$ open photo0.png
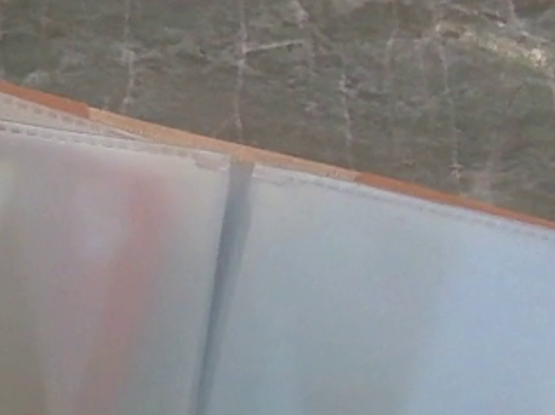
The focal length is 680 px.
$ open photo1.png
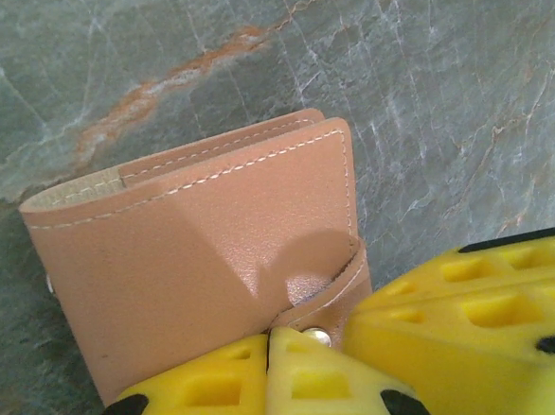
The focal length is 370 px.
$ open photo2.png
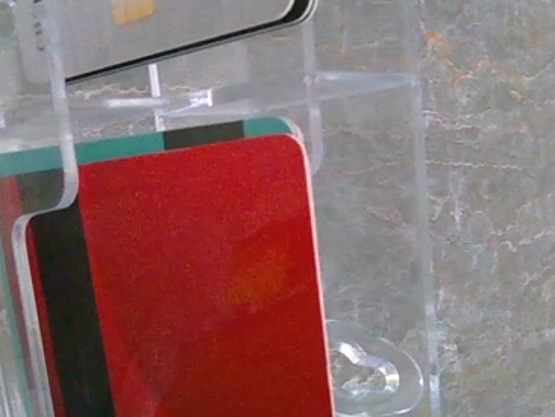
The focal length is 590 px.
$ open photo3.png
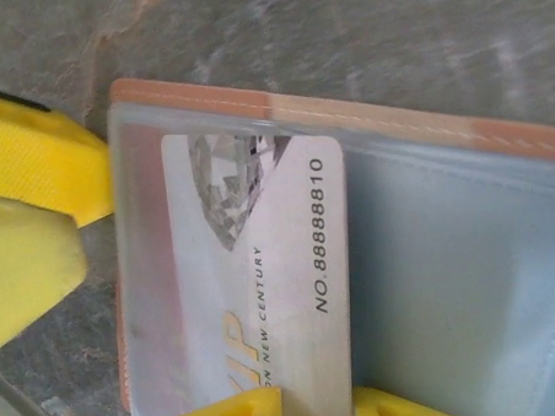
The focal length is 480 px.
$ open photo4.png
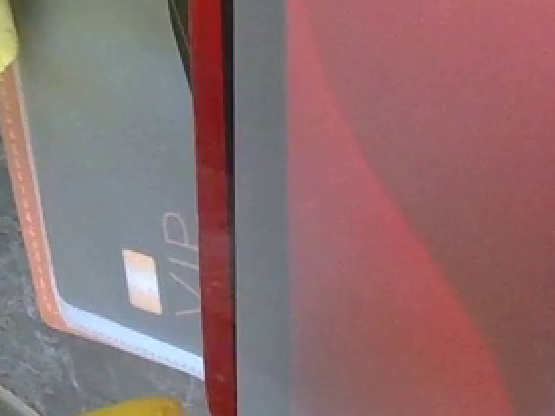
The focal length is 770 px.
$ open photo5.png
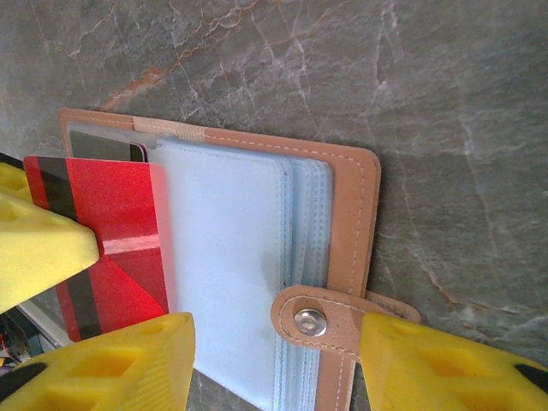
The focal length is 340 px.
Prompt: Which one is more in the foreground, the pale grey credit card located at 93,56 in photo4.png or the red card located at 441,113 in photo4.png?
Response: the red card

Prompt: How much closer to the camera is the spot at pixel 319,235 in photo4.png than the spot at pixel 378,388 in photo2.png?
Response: 0.16 metres

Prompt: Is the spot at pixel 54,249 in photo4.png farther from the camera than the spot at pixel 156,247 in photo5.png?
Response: yes

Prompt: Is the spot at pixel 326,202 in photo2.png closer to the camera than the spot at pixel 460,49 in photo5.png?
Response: no

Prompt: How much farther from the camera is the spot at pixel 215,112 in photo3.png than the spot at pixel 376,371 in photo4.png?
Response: 0.02 metres

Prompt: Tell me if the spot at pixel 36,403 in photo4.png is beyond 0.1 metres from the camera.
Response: yes

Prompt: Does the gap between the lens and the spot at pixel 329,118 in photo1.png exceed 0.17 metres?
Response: no

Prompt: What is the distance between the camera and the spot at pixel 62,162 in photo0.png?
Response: 0.09 metres

